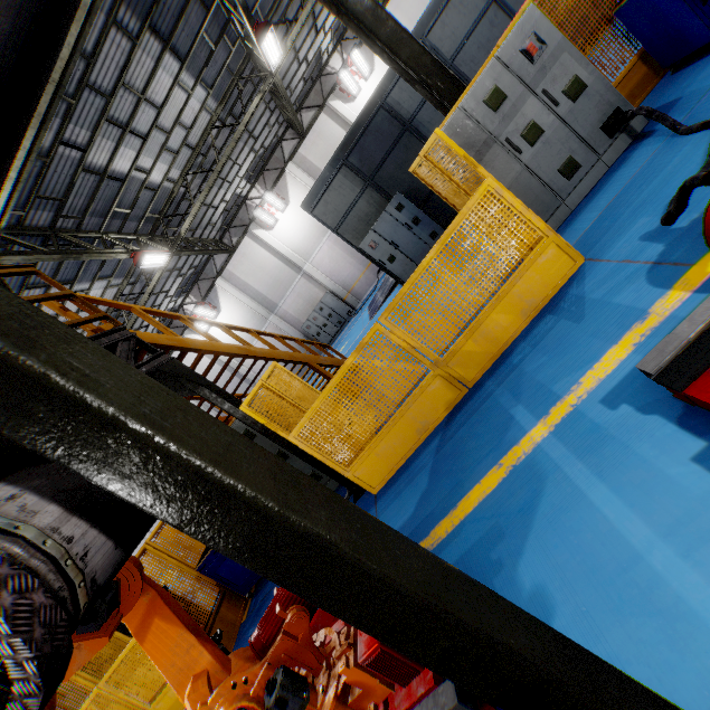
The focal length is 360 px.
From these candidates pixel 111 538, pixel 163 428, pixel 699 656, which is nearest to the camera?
pixel 163 428

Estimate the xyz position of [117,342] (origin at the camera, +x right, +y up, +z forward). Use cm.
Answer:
(-307, 16, 465)

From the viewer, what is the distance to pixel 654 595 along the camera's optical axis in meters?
1.79

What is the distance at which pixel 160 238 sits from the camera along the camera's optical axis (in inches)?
587

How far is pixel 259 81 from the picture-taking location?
14.3 meters

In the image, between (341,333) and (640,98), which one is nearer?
(640,98)

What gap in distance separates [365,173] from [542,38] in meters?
7.67

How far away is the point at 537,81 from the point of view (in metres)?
4.70

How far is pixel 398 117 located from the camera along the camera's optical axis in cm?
1120

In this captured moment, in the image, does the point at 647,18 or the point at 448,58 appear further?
the point at 448,58

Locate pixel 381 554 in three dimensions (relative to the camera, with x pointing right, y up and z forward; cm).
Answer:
(7, -51, 91)

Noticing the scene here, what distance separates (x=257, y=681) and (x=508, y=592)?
174cm

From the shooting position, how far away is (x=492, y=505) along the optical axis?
3072 mm

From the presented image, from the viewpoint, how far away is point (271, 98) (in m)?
16.1

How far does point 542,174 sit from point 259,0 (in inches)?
475

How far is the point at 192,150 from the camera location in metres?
13.3

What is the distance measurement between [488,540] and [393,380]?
2155 millimetres

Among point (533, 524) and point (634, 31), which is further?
point (634, 31)

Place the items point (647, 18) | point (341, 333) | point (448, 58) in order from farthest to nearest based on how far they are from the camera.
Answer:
point (341, 333)
point (448, 58)
point (647, 18)

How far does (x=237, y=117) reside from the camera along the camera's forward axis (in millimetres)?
14690

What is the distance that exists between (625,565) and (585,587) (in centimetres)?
27

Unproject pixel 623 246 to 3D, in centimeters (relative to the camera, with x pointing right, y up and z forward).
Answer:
(277, 112, 369)

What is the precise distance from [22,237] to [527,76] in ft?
38.0
